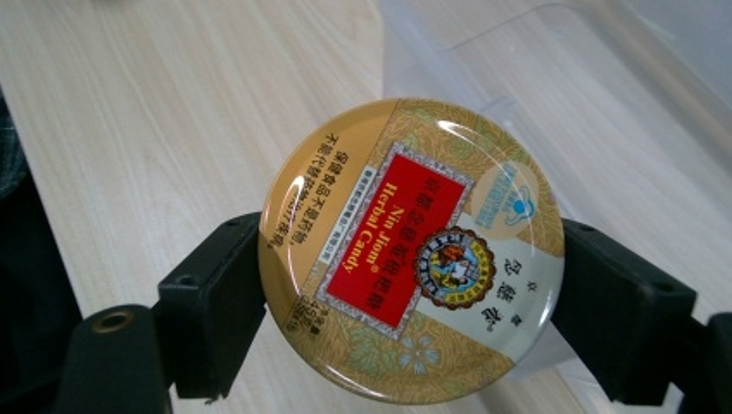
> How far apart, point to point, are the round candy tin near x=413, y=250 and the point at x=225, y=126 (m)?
About 0.214 meters apart.
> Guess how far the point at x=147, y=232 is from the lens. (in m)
0.233 meters or so.
